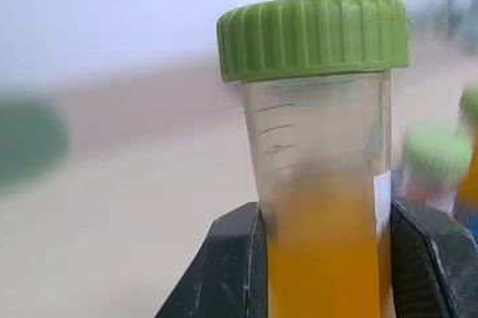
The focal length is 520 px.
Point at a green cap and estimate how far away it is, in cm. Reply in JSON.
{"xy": [300, 37], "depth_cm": 7.7}
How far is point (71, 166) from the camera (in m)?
0.490
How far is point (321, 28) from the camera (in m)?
0.077
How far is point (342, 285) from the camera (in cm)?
8.9
